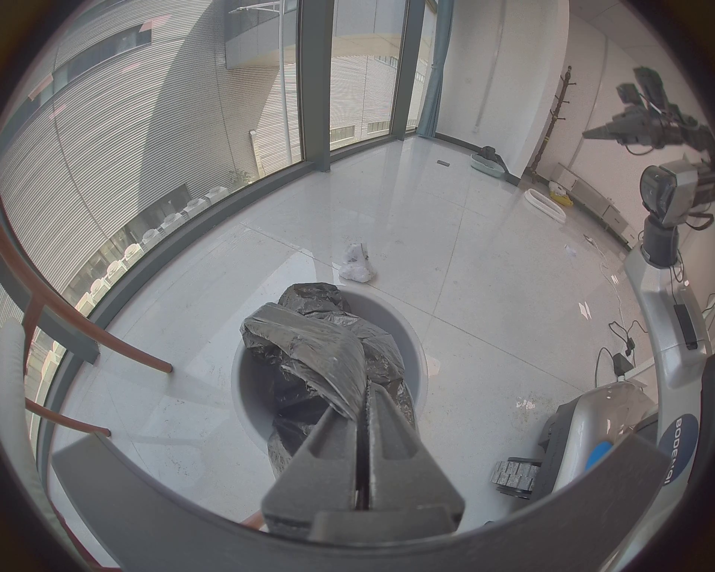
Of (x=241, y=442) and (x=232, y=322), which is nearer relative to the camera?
(x=241, y=442)

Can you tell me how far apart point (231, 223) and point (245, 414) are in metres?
0.81

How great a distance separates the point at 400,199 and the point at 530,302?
74.3cm

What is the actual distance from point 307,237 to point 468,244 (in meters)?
0.66

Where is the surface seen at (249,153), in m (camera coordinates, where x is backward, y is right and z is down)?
(-0.758, -0.525, -0.647)

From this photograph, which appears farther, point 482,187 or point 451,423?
point 482,187

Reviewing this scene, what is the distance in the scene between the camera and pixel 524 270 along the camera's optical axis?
67.7cm

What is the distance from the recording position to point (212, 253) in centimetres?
62.0

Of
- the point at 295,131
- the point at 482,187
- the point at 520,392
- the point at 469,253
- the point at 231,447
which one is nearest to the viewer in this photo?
the point at 231,447

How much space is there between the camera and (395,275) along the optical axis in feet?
2.01

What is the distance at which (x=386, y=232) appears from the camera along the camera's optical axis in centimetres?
74.0

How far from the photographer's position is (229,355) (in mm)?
417

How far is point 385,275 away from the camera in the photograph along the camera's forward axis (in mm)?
609

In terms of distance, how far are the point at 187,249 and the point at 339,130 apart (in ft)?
4.06

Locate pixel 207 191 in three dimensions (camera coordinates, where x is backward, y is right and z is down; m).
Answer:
(-0.671, -0.658, -0.418)

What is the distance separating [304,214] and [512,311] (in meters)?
0.89

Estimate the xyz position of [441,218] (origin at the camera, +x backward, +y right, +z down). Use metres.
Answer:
(-0.840, 0.400, -0.316)

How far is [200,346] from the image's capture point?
41.8cm

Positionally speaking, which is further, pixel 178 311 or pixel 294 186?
pixel 294 186

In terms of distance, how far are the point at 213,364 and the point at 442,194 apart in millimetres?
1283

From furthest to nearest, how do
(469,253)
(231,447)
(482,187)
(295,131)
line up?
(482,187) → (295,131) → (469,253) → (231,447)

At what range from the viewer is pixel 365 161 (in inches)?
48.72

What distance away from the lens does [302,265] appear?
2.014ft
